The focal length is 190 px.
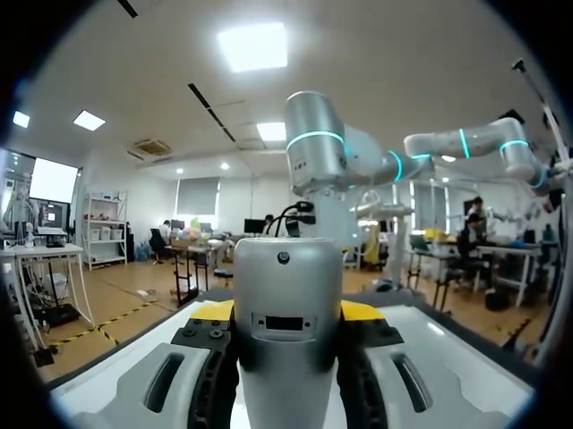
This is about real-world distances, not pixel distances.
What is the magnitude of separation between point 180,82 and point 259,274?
255.7 centimetres

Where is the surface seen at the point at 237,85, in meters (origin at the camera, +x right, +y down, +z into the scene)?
(-0.641, -1.633, 1.781)

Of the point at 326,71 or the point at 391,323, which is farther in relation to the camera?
the point at 326,71

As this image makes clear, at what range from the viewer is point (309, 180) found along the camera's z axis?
0.853ft

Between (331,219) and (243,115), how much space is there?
9.367ft

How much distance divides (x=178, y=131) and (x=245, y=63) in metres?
2.029

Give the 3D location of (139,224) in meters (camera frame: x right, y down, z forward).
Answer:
(-3.988, 0.095, 3.810)

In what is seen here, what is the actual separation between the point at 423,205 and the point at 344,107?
3597 millimetres

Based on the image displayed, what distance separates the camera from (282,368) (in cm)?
6.5

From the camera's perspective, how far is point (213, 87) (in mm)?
1743

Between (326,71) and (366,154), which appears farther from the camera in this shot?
(326,71)

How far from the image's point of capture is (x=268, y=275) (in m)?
0.073

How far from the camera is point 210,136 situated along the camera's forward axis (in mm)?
3035

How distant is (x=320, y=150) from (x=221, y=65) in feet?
6.824

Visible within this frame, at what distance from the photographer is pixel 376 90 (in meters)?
1.754

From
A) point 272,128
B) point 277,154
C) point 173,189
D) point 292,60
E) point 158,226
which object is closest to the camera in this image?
point 292,60

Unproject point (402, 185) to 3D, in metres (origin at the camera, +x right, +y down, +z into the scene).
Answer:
(3.110, -1.001, 4.593)

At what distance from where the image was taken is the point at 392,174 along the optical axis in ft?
1.507

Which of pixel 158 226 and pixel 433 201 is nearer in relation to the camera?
pixel 433 201

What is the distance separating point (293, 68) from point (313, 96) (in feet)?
6.260

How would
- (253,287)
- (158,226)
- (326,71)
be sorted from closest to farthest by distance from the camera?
(253,287), (326,71), (158,226)

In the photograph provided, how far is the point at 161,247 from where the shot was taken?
407.5 centimetres

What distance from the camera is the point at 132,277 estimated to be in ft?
7.712
